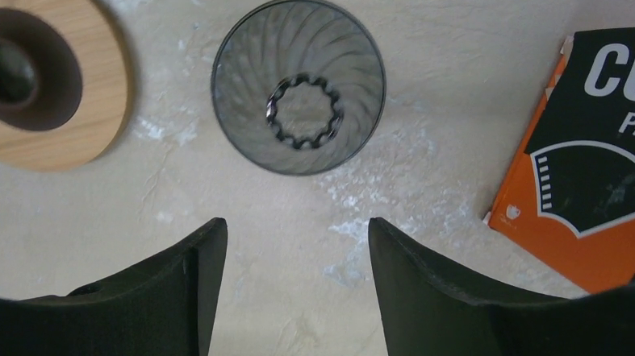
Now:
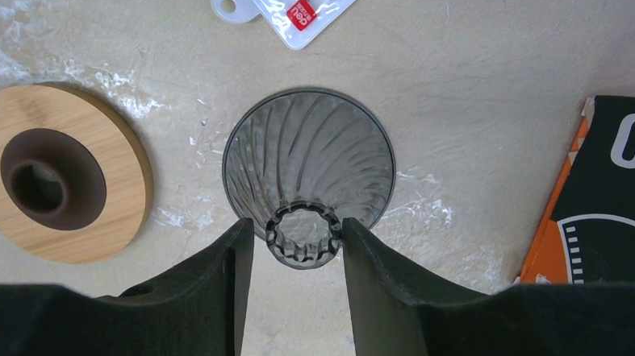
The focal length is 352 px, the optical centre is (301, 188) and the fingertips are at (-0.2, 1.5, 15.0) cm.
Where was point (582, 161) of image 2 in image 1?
[558, 95]
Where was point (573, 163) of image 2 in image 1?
[549, 98]
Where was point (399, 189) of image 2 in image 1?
[387, 115]
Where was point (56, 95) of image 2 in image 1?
out of view
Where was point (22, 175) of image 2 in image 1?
out of view
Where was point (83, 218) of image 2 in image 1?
[53, 119]
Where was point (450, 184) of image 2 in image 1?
[435, 114]
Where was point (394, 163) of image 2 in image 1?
[385, 86]
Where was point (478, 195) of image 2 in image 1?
[460, 127]
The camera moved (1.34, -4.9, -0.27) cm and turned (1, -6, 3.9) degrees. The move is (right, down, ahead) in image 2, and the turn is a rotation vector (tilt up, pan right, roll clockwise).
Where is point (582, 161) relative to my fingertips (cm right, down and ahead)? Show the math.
Match in image 1: (558, 95)
Lens distortion: small
Corrected for the turn = (558, 95) rotated by (-1, 6, -3.9) degrees = (610, 74)
Parallax in y = 74 - 161 = -87 px
Pixels from centre = 74 - 188 = -114 px
Depth = (focal length · move down - pixels from centre · move ahead) / parallax = (352 · (-4.9) - (-114) · (-0.27)) / (-87) = (-1724.8 - 30.78) / (-87) = -1755.58 / (-87) = 20.2 cm
Right of the camera ≈ 16.5 cm
Down from the camera ≈ -1.6 cm
From the fingertips = (right, down, depth) - fingertips = (16.5, -1.6, 20.2) - (-0.2, 1.5, 15.0) = (16.7, -3.1, 5.2) cm
Would closing now pinch that exact spot? no
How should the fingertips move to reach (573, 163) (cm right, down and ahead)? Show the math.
Match in image 1: (549, 98)
Lens distortion: small
Corrected for the turn = (549, 98) rotated by (-1, 6, -3.9) degrees = (600, 78)
Parallax in y = 78 - 163 = -85 px
Pixels from centre = 78 - 188 = -110 px
Depth = (focal length · move down - pixels from centre · move ahead) / parallax = (352 · (-4.9) - (-110) · (-0.27)) / (-85) = (-1724.8 - 29.7) / (-85) = -1754.5 / (-85) = 20.6 cm
Right of the camera ≈ 16.2 cm
Down from the camera ≈ -1.5 cm
From the fingertips = (right, down, depth) - fingertips = (16.2, -1.5, 20.6) - (-0.2, 1.5, 15.0) = (16.4, -3.0, 5.6) cm
Would closing now pinch that exact spot? no
